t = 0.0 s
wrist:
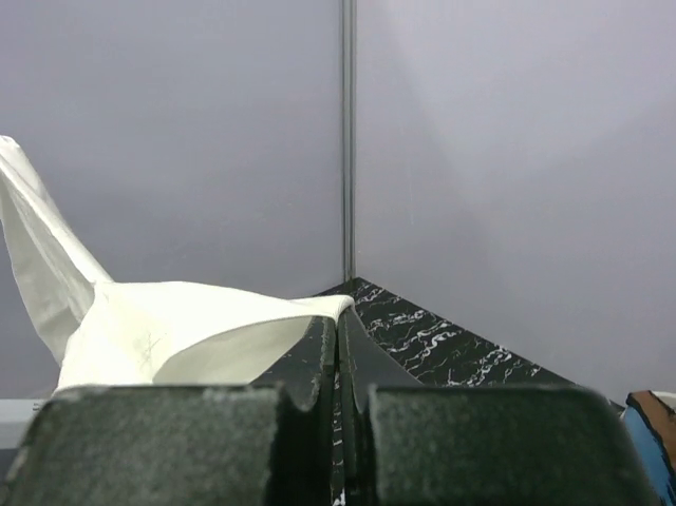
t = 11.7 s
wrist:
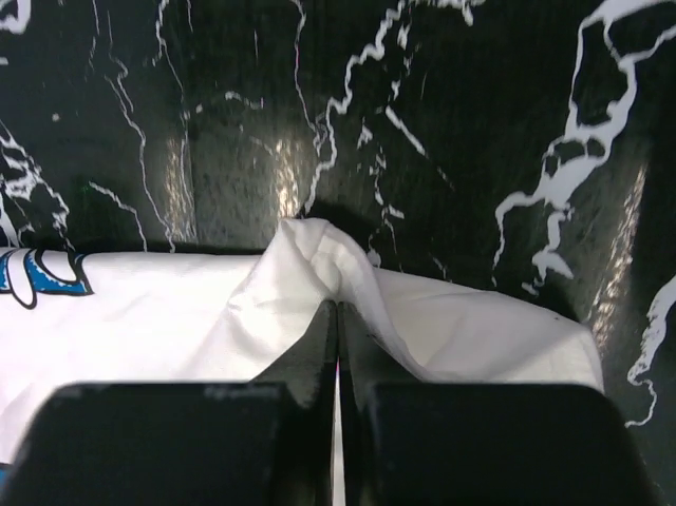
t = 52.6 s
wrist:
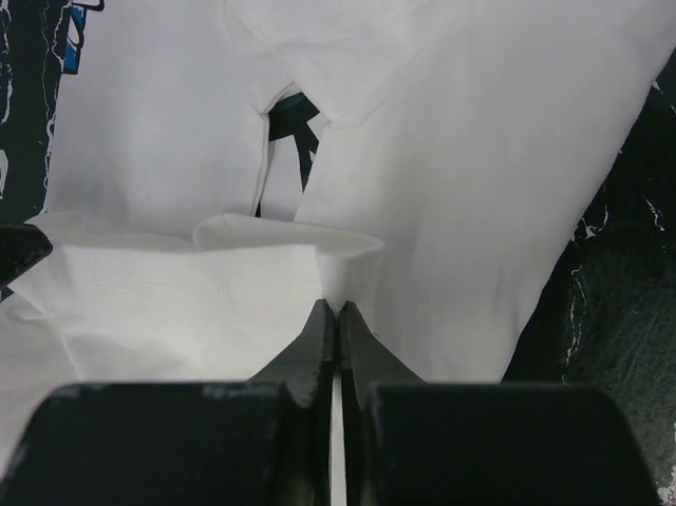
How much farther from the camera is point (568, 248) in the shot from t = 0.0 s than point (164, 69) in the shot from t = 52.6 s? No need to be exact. 59 cm
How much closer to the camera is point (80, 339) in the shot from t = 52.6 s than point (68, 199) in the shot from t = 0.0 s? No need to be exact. 56 cm
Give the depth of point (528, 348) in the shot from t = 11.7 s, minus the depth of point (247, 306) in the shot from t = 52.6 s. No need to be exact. -3 cm
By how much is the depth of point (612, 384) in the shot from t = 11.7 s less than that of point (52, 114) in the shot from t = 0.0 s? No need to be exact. 57 cm
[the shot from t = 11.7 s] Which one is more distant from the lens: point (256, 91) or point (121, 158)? Point (121, 158)
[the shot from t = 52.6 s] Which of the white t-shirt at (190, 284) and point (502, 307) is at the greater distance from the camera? The white t-shirt at (190, 284)
